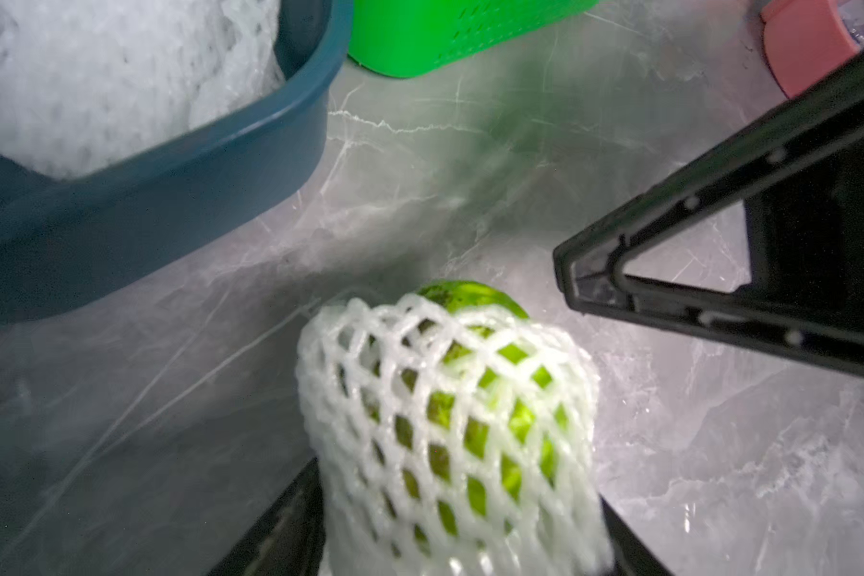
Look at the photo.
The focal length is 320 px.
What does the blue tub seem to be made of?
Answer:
It seems to be made of plastic.
Does the end effector need a leftward or rightward shift to align with the dark tub at pixel (200,165)? Reply in plain English.
Answer:
Left, no doubt.
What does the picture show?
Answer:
A green, fruit-like object in a white foam net is held above a grey marbled surface, with a dark blue tub, a bright green container and a black frame-like object nearby.
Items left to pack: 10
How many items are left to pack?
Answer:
There are 10 items left to pack.
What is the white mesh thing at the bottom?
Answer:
A foam fruit net
